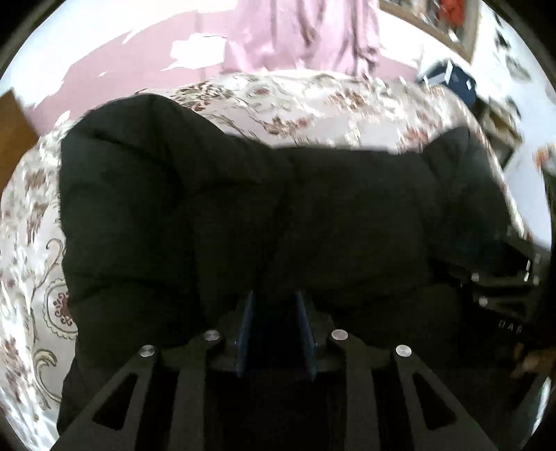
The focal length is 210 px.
Measured in 3D, the distance from the surface at x=358, y=294 to the surface at x=360, y=248 is three centimetres.
The distance separating the surface at x=194, y=173 and the surface at x=169, y=353 is roughly eleven centimetres.
Looking through the camera, the surface at x=399, y=92 is about sixty-nine centimetres away.
The surface at x=358, y=294 sits twelve centimetres from the camera.
Relative to the camera, the surface at x=304, y=308 sits at a depth of ten centimetres.
The estimated distance from the surface at x=304, y=308 to the surface at x=222, y=122 is thirty-four centimetres.
